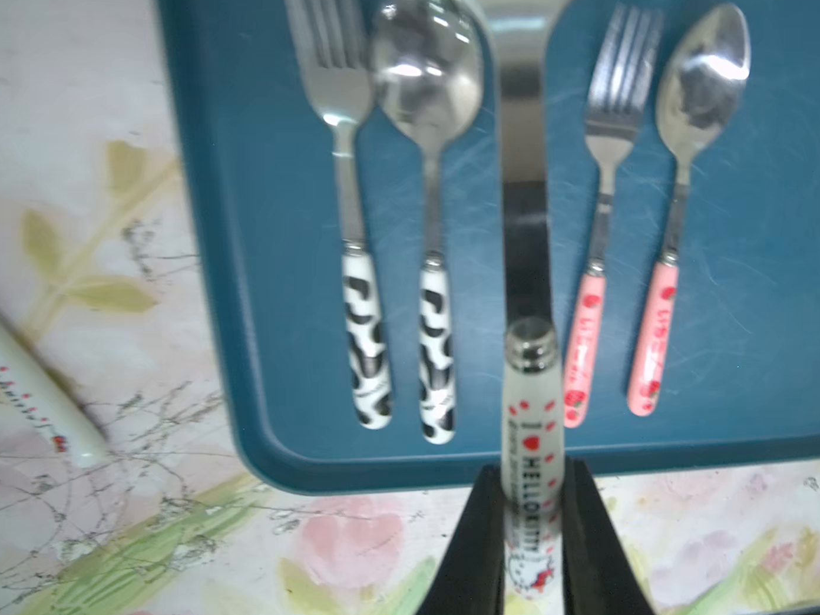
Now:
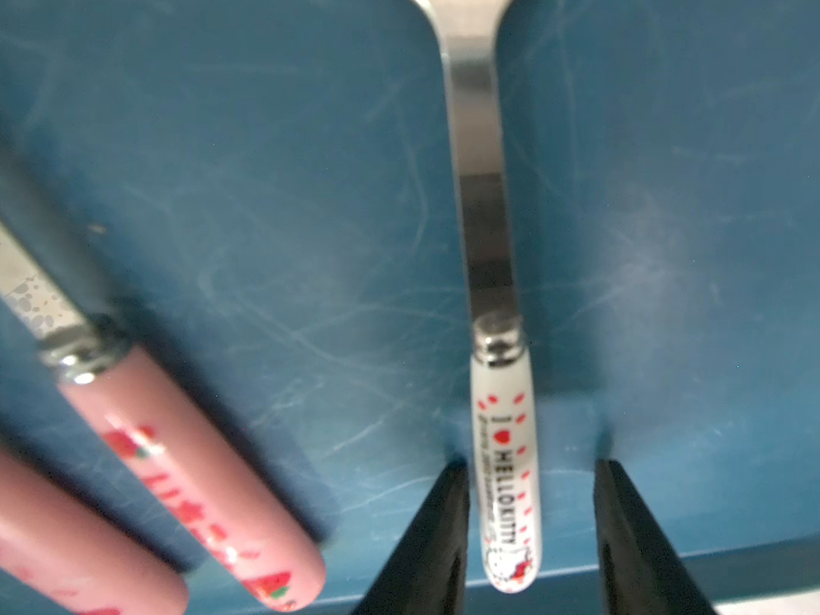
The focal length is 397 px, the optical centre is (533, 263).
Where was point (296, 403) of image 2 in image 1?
[691, 298]
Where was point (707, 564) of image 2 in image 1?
[794, 441]
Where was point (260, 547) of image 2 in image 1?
[658, 363]
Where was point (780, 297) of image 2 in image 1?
out of view
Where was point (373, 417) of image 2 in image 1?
[710, 309]
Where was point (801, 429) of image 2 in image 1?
out of view
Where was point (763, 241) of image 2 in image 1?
out of view
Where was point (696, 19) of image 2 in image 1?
out of view
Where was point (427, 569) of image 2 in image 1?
on the gripper
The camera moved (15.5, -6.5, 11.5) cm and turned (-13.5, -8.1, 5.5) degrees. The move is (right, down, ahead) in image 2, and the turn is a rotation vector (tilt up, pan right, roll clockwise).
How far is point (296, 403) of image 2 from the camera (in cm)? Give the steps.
In image 1: (691, 298)
Lens distortion: small
Without the rotation = (691, 298) rotated by (13.5, 8.1, -5.5) degrees = (761, 183)
Parallax in x = 761 − 296 = 465 px
Pixels from centre = 761 − 533 = 228 px
Depth = (focal length × move right − pixels from centre × move ahead) / parallax = (397 × 15.5 − 228 × 11.5) / 465 = (6153.5 − 2622) / 465 = 3531.5 / 465 = 7.6 cm
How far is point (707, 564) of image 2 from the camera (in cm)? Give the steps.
In image 1: (794, 441)
Lens distortion: small, but non-square pixels can throw off triangulation
Depth ≈ 13.2 cm
